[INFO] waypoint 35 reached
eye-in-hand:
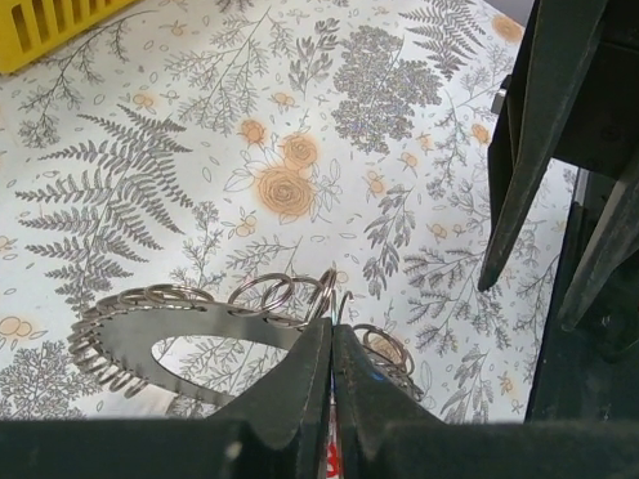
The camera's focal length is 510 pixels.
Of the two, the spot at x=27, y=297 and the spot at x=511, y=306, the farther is the spot at x=511, y=306.
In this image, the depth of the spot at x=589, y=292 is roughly 14.7 centimetres.
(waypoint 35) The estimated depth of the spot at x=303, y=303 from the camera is 34.4 centimetres.
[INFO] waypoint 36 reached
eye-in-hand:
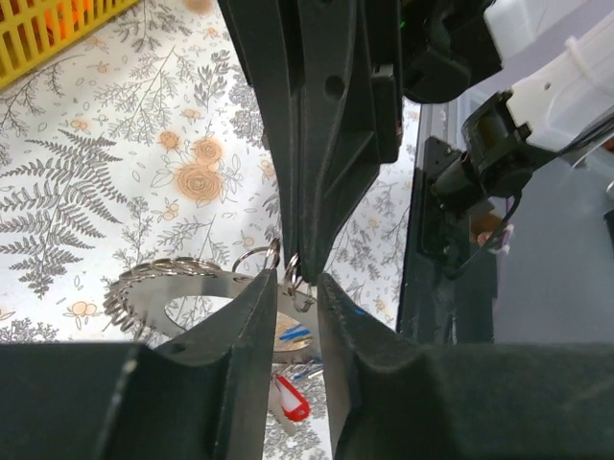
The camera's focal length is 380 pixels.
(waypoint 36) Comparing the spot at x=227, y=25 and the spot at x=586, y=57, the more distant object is the spot at x=586, y=57.
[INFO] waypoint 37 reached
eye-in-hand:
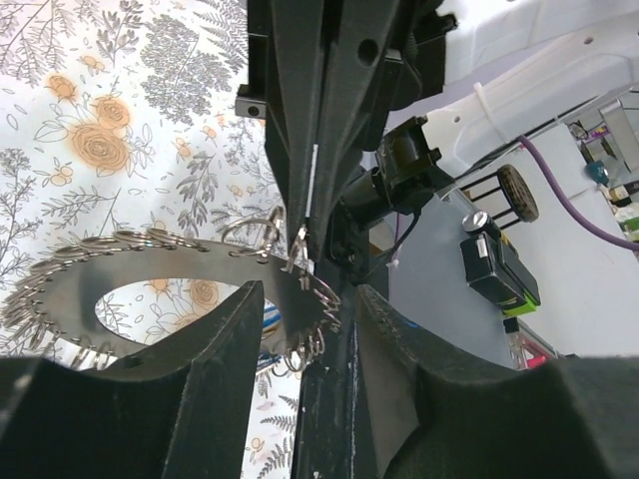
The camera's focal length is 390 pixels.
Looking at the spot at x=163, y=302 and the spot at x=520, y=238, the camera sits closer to the spot at x=163, y=302.
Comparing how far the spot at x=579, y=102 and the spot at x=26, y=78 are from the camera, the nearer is the spot at x=26, y=78.
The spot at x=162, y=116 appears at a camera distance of 36.8 centimetres.
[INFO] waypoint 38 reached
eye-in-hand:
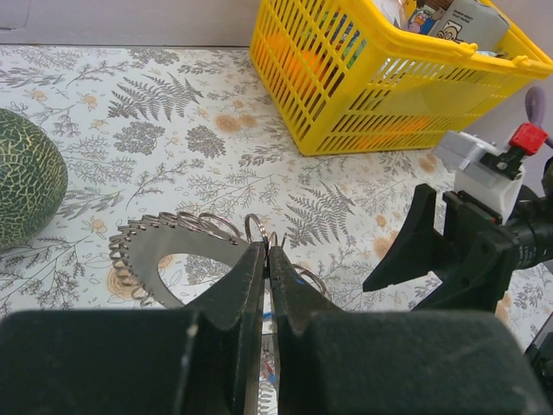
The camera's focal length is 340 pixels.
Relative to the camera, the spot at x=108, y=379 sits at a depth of 3.0 centimetres.
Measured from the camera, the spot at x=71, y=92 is 44.7 centimetres away.
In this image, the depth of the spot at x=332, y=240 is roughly 48.6 centimetres.
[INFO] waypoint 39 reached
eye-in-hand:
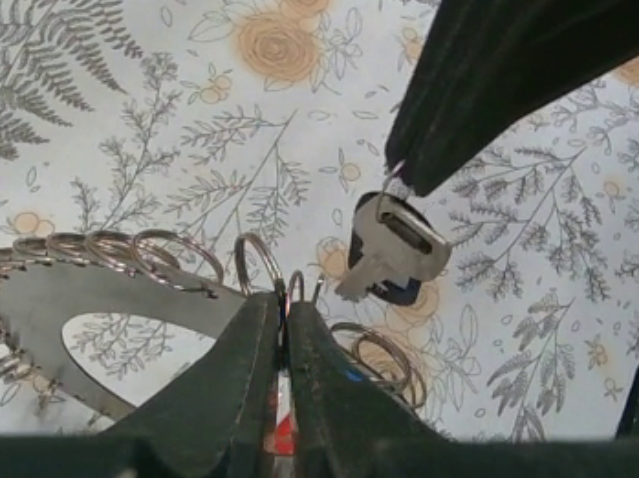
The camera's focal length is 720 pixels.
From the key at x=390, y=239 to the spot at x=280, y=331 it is 4.9 centimetres.
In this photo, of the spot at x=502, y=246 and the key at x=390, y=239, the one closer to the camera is the key at x=390, y=239.
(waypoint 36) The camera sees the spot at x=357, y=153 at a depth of 17.7 centimetres.
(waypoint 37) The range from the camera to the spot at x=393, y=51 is 17.9 centimetres.
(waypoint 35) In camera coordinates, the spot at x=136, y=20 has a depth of 40.9 centimetres.
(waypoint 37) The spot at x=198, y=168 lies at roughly 37.3 centimetres from the camera.
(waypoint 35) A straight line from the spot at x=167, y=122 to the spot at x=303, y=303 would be 16.5 centimetres long.
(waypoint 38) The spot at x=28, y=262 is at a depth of 31.9 centimetres.
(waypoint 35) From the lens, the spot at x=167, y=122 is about 37.5 centimetres away.
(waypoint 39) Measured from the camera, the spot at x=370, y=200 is 17.2 centimetres away.
